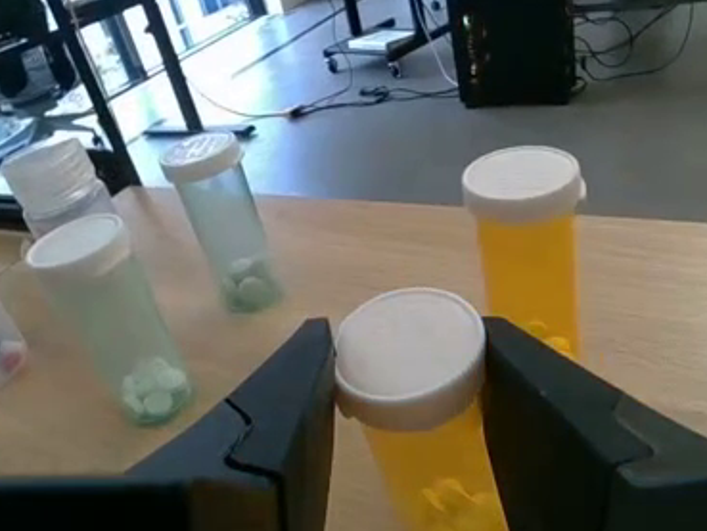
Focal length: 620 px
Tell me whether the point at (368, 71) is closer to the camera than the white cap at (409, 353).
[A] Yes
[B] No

[B] No

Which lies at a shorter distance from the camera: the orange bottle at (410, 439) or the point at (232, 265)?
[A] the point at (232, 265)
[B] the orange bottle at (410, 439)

[B] the orange bottle at (410, 439)

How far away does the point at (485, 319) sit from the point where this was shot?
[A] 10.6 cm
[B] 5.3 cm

[A] 10.6 cm

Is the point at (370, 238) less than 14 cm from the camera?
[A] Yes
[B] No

[B] No

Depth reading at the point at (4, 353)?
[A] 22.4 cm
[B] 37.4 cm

[A] 22.4 cm

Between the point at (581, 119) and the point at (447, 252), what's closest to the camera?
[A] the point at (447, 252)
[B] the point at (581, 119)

[A] the point at (447, 252)

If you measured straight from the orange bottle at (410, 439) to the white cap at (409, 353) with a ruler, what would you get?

1.3 cm

